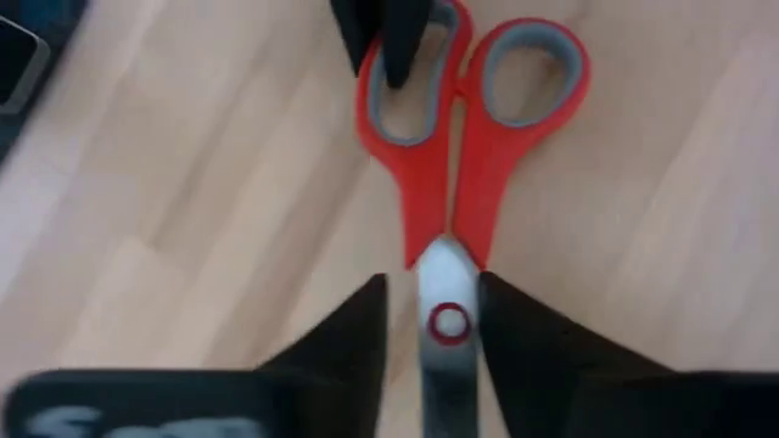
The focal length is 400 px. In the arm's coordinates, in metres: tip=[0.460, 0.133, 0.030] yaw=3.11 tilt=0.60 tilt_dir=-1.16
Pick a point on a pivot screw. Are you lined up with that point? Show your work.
Pivot screw: pixel (448, 321)
Spot straight below the gripper: (428, 287)
Offset right in the image ~ 0.007 m
Offset up in the image ~ -0.008 m
Image right, in the arm's axes = (cos(yaw), sin(yaw)) = (cos(3.11), sin(3.11)) = (-1.000, 0.032)
Image up, in the arm's axes = (-sin(yaw), cos(yaw)) = (-0.032, -1.000)
Move = offset right * image right + offset up * image up = 0.007 * (-1.000, 0.032) + (-0.008) * (-0.032, -1.000) = (-0.007, 0.008) m
New position = tip + move = (0.460, 0.133) + (-0.007, 0.008) = (0.453, 0.141) m
Length of the move = sqrt((-0.007)**2 + 0.008**2) = 0.011 m
Lined up (within 0.02 m)? 0.011 < 0.02, so yes
